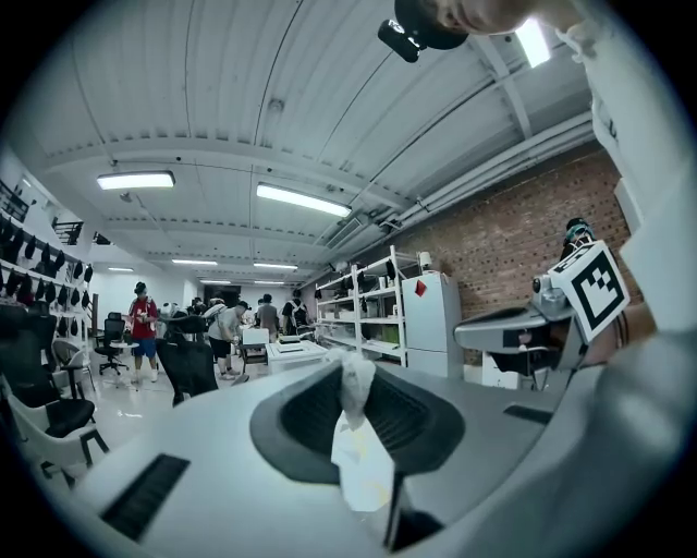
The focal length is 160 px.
the spot at (316,268) minus the spot at (341,294) depth (meters) = 1.3
depth at the spot at (292,246) (meters) = 4.1
the spot at (363,261)-the spot at (212,358) closer to camera = spot at (212,358)
farther item, the spot at (352,287) vs the spot at (498,239) = spot at (352,287)
